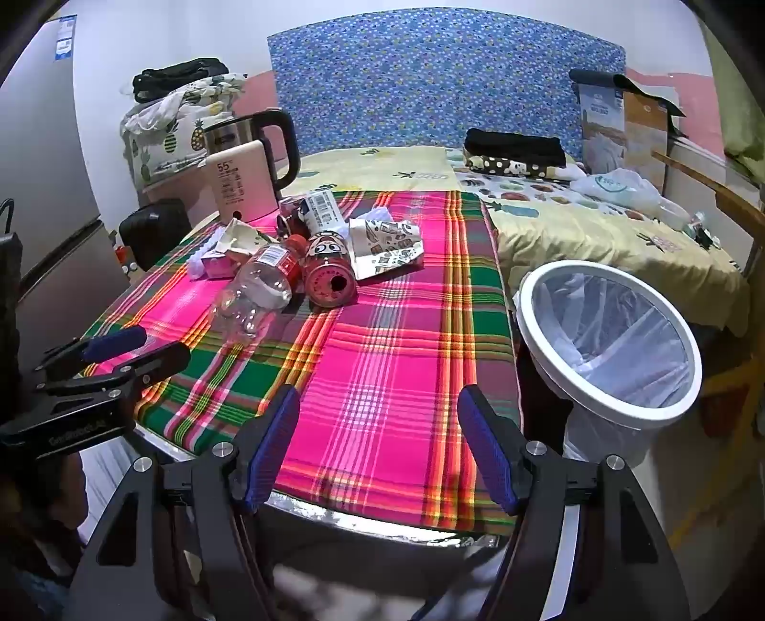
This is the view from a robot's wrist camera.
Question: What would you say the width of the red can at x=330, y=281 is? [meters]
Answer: 0.044 meters

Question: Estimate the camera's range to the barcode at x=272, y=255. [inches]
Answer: 10.7 inches

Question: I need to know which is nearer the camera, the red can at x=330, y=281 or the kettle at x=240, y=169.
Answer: The red can

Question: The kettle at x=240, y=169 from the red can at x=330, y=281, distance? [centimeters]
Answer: 38.0 centimeters

